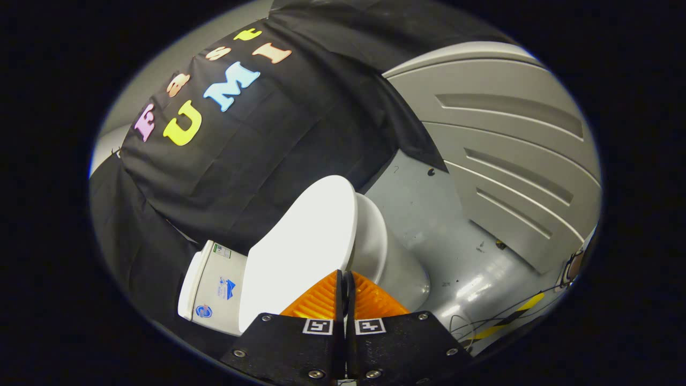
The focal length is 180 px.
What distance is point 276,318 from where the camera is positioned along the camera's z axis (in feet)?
0.202

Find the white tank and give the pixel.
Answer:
(211, 289)

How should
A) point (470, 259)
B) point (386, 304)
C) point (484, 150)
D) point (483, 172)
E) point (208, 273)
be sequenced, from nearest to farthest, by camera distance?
point (386, 304) < point (484, 150) < point (483, 172) < point (208, 273) < point (470, 259)

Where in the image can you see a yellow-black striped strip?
[509, 319]

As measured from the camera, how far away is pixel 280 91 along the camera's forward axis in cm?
80.5

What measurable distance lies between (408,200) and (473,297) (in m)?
0.522

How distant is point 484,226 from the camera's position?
370 mm

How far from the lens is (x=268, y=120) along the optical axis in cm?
86.1

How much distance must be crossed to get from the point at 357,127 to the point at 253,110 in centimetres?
67.3

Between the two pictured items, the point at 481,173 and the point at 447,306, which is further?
the point at 447,306

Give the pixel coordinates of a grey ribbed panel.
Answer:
(509, 161)

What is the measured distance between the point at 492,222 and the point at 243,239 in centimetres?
135.8

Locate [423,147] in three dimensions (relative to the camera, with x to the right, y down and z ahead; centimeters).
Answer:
(40.2, -32.9, 85.3)

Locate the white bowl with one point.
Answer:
(375, 241)

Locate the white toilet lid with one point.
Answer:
(300, 252)

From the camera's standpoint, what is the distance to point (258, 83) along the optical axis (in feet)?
2.416

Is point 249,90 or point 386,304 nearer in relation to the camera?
point 386,304

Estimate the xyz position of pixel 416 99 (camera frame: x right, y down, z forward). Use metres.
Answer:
(0.105, -0.178, 0.216)

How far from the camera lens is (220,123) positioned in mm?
762

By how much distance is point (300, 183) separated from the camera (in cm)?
106.6

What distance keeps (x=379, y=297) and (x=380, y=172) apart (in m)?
1.107

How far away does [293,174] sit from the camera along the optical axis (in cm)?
103.1
